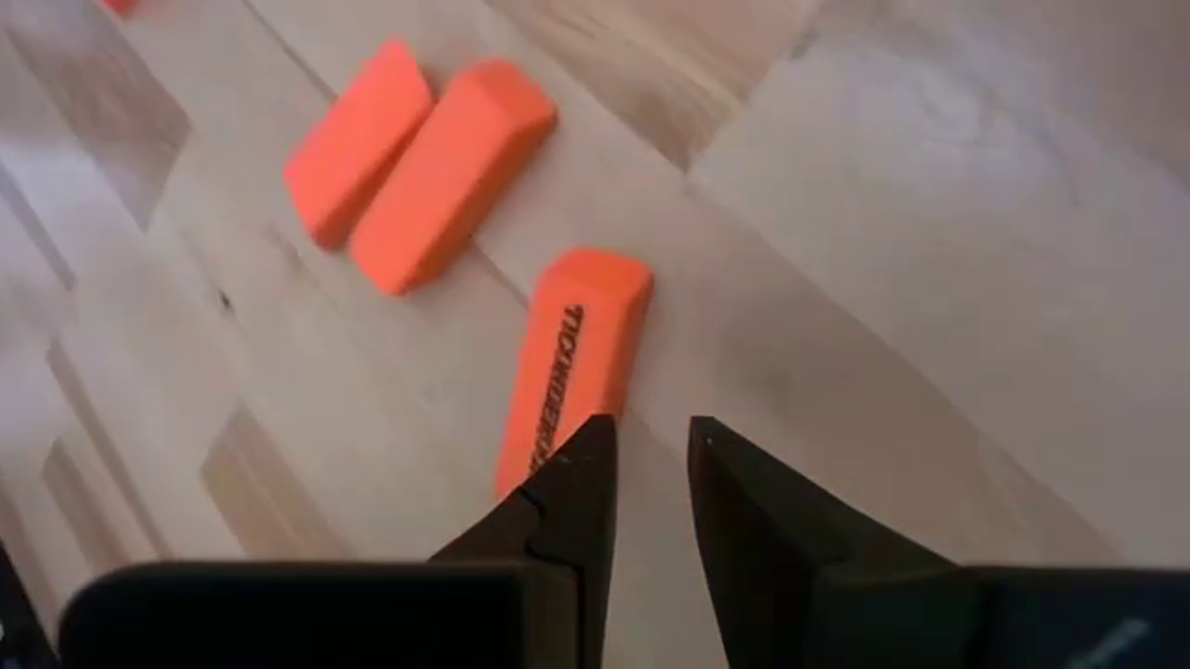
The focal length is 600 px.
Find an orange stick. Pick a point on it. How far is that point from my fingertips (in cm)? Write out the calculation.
Where the fingertips would meet: pixel (653, 438), depth ≈ 10.9 cm
Orange stick: pixel (493, 119), depth ≈ 12.7 cm
Forward = object depth - fingertip depth = 12.7 - 10.9 = 1.8 cm
Right of the fingertips ≈ -3.2 cm
Down from the fingertips ≈ -6.4 cm
Total distance = sqrt(forward^2 + right^2 + down^2) = sqrt(1.8^2 + (-3.2)^2 + (-6.4)^2) = 7.4 cm
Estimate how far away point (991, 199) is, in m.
0.095
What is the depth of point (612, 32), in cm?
12.4
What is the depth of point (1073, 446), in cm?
9.2
